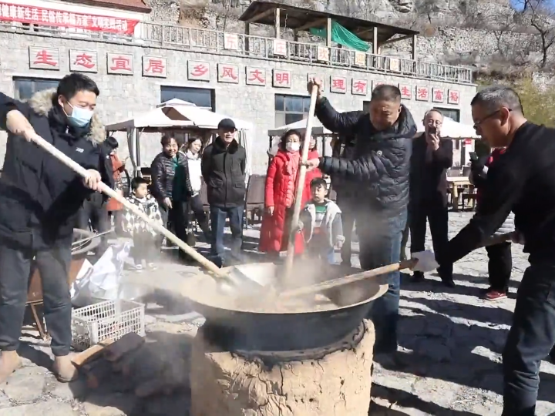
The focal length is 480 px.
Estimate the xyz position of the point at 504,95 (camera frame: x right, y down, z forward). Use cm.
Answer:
(111, -55, 234)

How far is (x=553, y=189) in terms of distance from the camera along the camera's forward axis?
2.22 metres

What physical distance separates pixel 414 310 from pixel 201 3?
33.5 metres

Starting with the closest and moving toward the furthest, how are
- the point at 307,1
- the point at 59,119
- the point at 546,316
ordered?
1. the point at 546,316
2. the point at 59,119
3. the point at 307,1

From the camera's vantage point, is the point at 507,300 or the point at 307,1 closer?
the point at 507,300

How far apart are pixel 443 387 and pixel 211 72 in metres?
17.6

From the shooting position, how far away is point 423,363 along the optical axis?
386 centimetres

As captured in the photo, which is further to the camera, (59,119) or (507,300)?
(507,300)

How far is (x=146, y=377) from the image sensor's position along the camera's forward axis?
3.58 m

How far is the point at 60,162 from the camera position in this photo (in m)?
3.26

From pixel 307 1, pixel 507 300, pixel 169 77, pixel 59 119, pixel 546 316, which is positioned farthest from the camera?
pixel 307 1

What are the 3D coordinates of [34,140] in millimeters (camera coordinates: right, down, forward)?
(-1448, -402, 2894)

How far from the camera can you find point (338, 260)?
23.1 ft

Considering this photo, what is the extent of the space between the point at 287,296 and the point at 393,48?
128 ft

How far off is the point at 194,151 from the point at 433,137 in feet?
15.2

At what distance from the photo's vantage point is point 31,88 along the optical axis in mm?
16248

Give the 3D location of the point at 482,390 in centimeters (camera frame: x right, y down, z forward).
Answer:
(146, 130, 342)

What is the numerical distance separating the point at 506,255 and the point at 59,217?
173 inches

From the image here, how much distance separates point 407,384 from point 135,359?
208cm

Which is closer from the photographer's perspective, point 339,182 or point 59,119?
point 59,119

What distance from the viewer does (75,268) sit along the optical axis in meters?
4.14

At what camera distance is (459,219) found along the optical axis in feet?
37.3

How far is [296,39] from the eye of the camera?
26.8m
